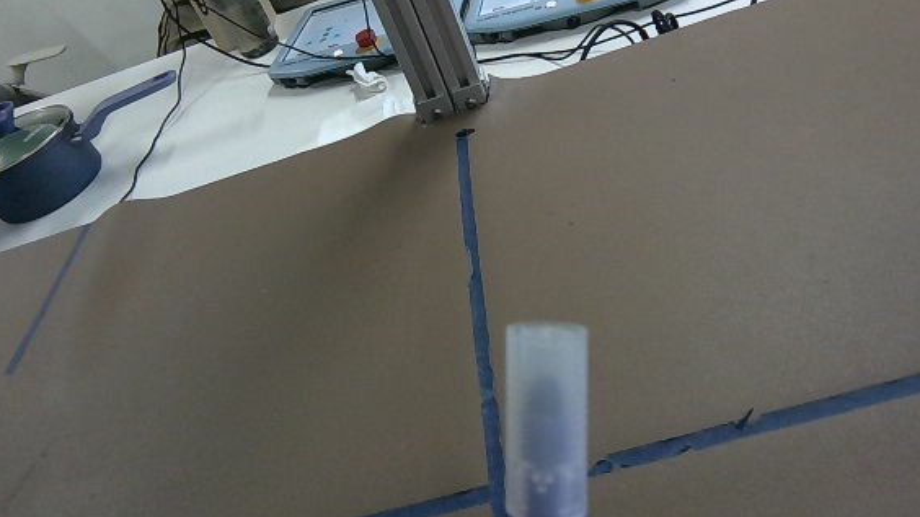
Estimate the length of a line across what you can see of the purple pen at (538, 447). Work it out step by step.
Physical size ≈ 1.5 cm
Edges: (504, 447), (588, 447)
Size in the image = 588 − 504 = 84 px
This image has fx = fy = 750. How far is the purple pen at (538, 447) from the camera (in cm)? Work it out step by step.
Distance = focal length × physical size / size in the image = 750 × 1.5 / 84 = 13.4 cm
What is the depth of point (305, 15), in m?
1.23
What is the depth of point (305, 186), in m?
0.69
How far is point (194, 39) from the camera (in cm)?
139.1
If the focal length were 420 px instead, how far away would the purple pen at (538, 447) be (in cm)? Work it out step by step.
Distance = focal length × physical size / size in the image = 420 × 1.5 / 84 = 7.5 cm
